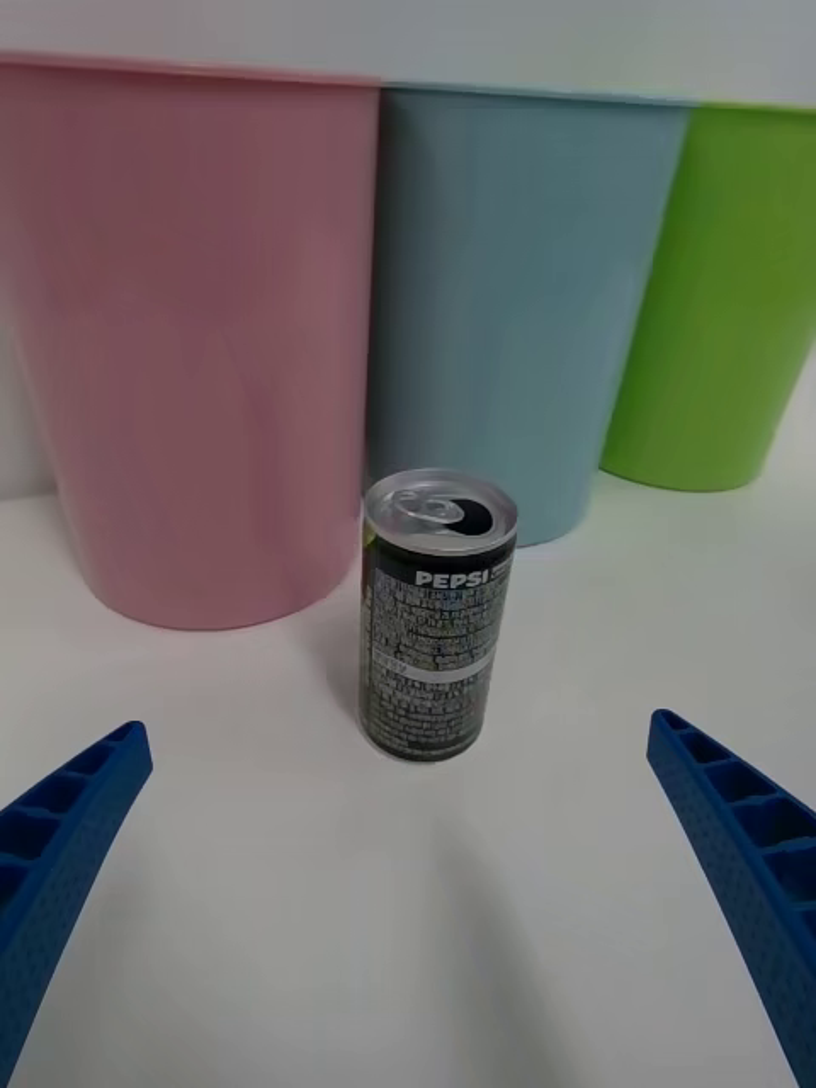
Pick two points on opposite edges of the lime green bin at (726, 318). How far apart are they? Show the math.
Actual size ≈ 22.0 cm
Edges: (683, 489), (782, 111)
Size in the image = √((782 - 683)² + (489 - 111)²) = 391 px
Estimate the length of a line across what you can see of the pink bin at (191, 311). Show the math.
Actual size ≈ 22.0 cm
Edges: (164, 624), (189, 74)
Size in the image = √((189 - 164)² + (624 - 74)²) = 551 px
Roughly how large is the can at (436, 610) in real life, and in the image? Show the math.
Actual size ≈ 11.2 cm
Edges: (431, 761), (442, 470)
Size in the image = √((442 - 431)² + (761 - 470)²) = 291 px
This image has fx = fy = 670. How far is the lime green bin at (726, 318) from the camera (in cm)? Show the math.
Distance from the camera = focal length × actual size / size in the image = 670 × 22.0 / 391 = 37.7 cm
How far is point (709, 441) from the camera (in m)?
0.440
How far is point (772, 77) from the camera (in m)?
0.489
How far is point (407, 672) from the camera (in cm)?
23.6
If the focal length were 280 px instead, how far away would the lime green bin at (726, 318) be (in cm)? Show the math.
Distance from the camera = focal length × actual size / size in the image = 280 × 22.0 / 391 = 15.8 cm
